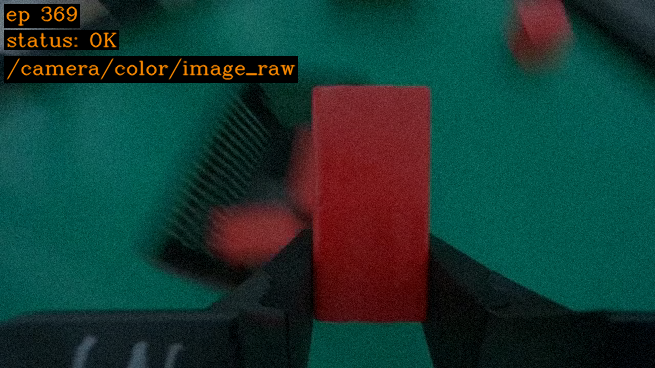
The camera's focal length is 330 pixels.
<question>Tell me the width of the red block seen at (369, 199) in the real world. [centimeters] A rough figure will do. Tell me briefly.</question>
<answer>Best guess: 3 cm.</answer>
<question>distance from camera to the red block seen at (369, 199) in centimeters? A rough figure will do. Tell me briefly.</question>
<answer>8 cm, roughly.</answer>
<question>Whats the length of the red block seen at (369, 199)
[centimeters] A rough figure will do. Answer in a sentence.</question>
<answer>I'd say 6 cm.</answer>
